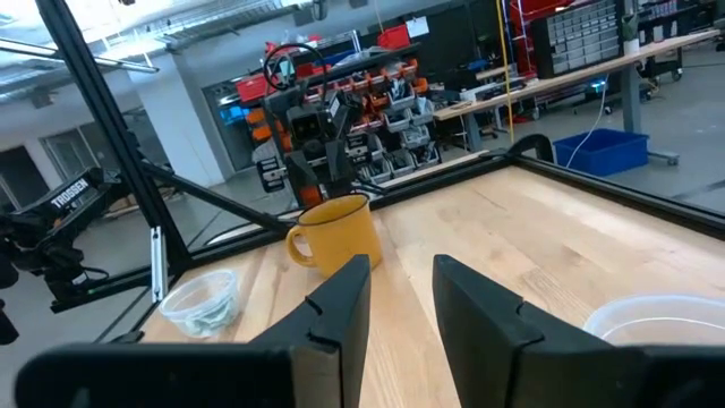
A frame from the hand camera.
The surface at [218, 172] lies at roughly 519 cm from the camera.
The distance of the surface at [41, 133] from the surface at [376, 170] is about 459 cm.
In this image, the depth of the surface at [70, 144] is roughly 455 cm.
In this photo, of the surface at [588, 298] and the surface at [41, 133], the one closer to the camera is the surface at [588, 298].
